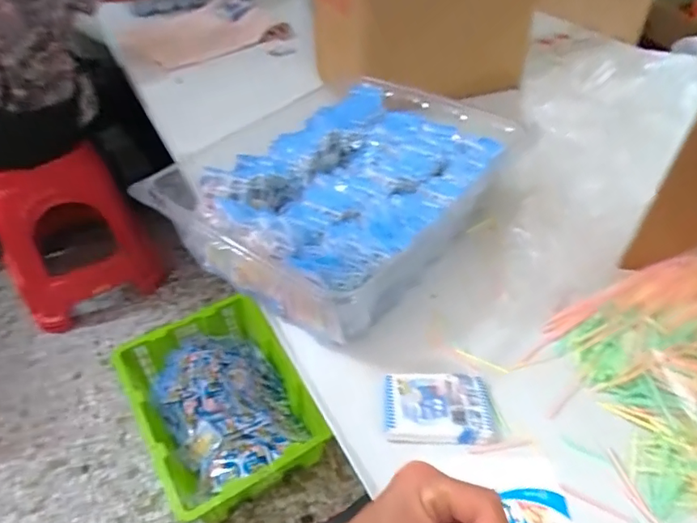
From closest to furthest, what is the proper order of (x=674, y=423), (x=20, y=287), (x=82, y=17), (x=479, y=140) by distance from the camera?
(x=674, y=423), (x=479, y=140), (x=82, y=17), (x=20, y=287)

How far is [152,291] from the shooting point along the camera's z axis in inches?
58.32

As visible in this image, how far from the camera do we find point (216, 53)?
1.081 m

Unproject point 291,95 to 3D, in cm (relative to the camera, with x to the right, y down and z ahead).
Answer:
(-13.9, -40.9, 125.7)

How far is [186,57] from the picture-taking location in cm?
106.5

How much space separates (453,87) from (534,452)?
840 mm

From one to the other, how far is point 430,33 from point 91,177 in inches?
31.40

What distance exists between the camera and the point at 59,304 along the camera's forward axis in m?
1.416

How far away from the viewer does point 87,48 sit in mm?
1018

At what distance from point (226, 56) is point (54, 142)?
15.64 inches

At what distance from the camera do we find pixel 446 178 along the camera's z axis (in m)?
0.714

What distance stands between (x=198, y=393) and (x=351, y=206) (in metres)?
0.707

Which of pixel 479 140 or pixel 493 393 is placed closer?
pixel 493 393

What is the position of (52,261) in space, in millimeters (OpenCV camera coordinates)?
(-879, -1, 1522)

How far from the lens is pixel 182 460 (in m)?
1.118

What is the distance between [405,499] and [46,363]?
4.275 ft

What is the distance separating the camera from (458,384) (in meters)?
0.547

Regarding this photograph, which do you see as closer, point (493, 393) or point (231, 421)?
point (493, 393)

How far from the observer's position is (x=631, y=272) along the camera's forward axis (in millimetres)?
633

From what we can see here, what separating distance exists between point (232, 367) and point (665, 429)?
0.938 meters

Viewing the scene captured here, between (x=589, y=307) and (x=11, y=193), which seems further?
(x=11, y=193)

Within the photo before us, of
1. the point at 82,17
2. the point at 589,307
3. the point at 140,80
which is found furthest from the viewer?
the point at 140,80

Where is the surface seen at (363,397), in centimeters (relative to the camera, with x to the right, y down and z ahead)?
(1.8, 16.9, 63.6)
